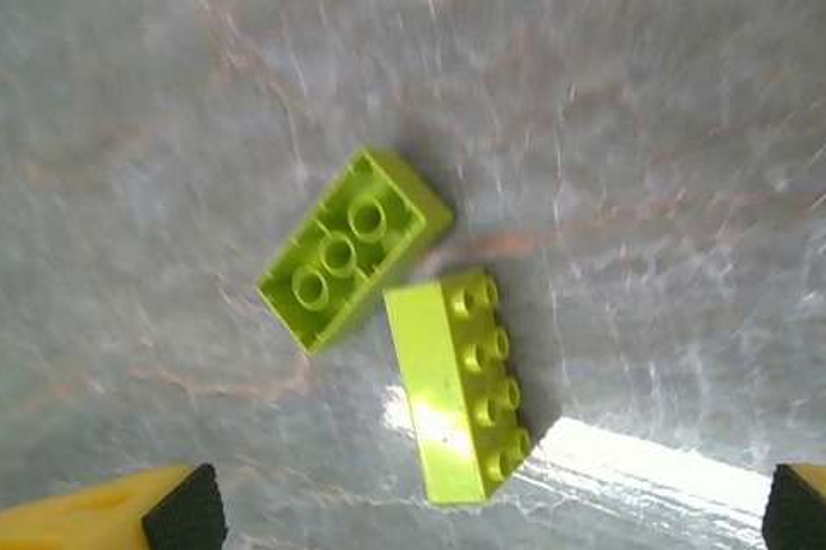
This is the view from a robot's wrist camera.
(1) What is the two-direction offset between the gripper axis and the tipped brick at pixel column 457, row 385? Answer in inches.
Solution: To center the tipped brick at pixel column 457, row 385 on the tool axis, the gripper moves 0.4 inches to the left and 1.8 inches down.
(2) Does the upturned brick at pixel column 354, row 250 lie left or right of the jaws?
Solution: Hmm, left.
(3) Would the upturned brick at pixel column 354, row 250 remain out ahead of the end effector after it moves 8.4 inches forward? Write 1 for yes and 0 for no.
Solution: 0
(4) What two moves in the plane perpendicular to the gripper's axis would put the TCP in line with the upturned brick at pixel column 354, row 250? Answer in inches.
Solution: The gripper should go 1.7 inches to the left and 0.9 inches down.
